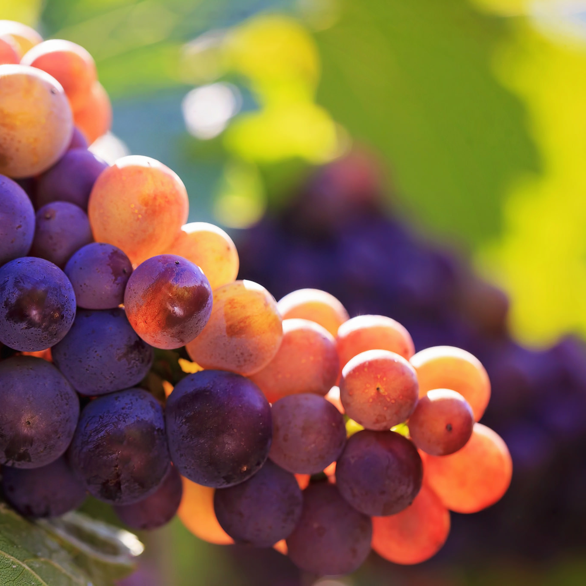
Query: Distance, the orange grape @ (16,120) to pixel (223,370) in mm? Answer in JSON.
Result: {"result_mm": 46}
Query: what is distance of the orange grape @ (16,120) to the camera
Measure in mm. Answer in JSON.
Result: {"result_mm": 118}
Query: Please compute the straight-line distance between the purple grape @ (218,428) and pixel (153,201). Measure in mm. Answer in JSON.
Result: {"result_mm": 33}
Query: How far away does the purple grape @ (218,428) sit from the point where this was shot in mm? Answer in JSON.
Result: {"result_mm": 110}
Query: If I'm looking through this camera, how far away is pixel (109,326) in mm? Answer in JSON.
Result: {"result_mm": 112}
